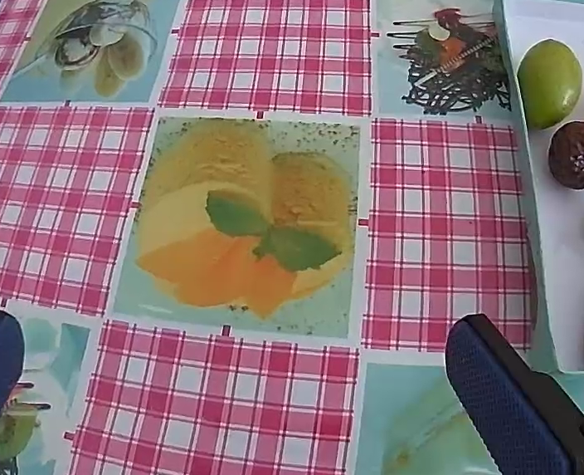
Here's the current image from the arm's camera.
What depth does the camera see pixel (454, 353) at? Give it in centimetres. 10.8 cm
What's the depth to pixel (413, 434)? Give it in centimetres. 21.1 cm
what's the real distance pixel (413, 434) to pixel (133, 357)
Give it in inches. 5.3 in
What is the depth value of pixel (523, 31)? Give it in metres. 0.284 m
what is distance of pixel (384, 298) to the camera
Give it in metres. 0.236 m
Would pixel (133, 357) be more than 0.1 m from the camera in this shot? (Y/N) Y
